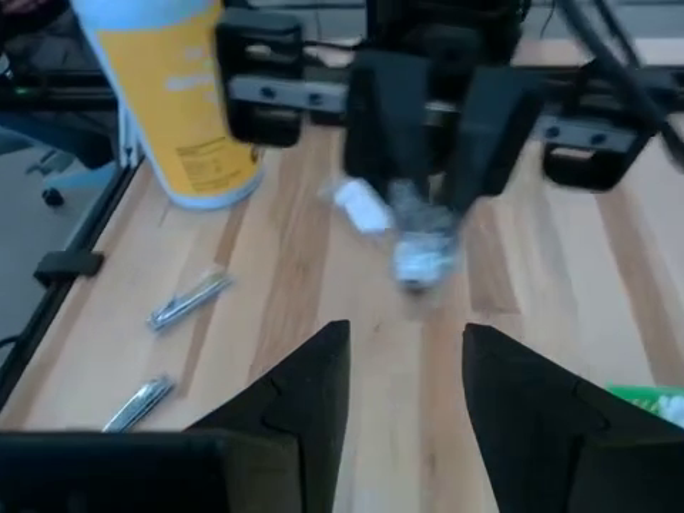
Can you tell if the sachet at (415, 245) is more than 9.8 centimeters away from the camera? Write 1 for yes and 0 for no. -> 1
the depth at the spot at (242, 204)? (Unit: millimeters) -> 491 millimeters
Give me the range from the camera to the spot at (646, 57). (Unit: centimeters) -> 59.7 centimeters
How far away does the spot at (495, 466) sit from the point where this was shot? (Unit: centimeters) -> 8.4 centimeters
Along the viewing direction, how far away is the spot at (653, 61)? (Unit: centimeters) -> 58.8 centimeters
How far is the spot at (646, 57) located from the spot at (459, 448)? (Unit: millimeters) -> 585 millimeters
